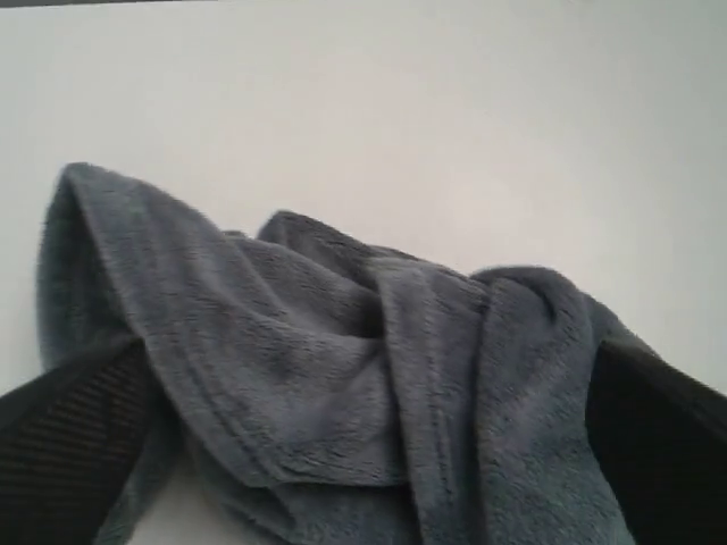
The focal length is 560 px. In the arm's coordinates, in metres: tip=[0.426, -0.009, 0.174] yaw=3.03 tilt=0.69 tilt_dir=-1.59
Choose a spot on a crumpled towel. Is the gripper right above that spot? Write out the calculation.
Crumpled towel: at (342, 376)
Going straight down, the gripper lands at: (380, 422)
Offset right in the picture ≈ -0.016 m
Offset up in the picture ≈ 0.018 m
Picture right, in the arm's axes = (cos(yaw), sin(yaw)) = (cos(3.03), sin(3.03)) = (-0.994, 0.111)
Picture up, in the arm's axes = (-sin(yaw), cos(yaw)) = (-0.111, -0.994)
Move = offset right × picture right + offset up × picture up = -0.016 × (-0.994, 0.111) + 0.018 × (-0.111, -0.994) = (0.014, -0.020) m
Target = tip + move = (0.426, -0.009) + (0.014, -0.020) = (0.440, -0.029) m
Distance to move = √(0.014² + (-0.020)²) = 0.024 m
Lined up (within 0.02 m)? 0.024 ≥ 0.02, so no
